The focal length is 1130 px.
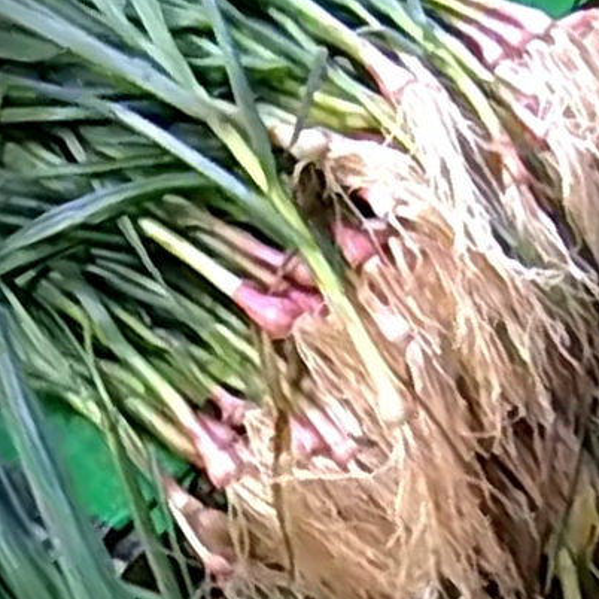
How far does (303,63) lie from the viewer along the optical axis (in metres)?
0.534

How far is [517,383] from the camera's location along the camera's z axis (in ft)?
1.593

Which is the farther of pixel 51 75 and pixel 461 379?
pixel 51 75

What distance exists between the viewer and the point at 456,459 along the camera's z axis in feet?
1.583

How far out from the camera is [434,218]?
48.5 cm

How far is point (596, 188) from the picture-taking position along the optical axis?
520 mm

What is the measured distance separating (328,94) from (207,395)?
0.151 metres

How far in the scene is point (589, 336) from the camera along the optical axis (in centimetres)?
49.8

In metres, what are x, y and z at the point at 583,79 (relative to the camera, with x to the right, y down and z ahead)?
(0.140, -0.108, 0.549)

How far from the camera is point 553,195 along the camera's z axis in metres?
0.501

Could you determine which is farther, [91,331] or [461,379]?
[91,331]

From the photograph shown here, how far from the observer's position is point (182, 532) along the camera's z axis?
19.18 inches

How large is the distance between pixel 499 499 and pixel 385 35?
23.2 cm

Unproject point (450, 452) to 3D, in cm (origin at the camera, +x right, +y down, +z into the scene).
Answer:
(6.5, 6.5, 48.3)

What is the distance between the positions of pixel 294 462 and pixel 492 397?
9.1 cm

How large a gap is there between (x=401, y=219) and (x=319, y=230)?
44 millimetres

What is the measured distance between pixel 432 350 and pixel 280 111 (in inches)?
5.23

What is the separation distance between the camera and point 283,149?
509mm

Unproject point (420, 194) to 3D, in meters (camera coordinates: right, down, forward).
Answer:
(0.053, -0.046, 0.488)

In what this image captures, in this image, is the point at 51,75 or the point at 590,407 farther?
the point at 51,75

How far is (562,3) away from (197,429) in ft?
0.978
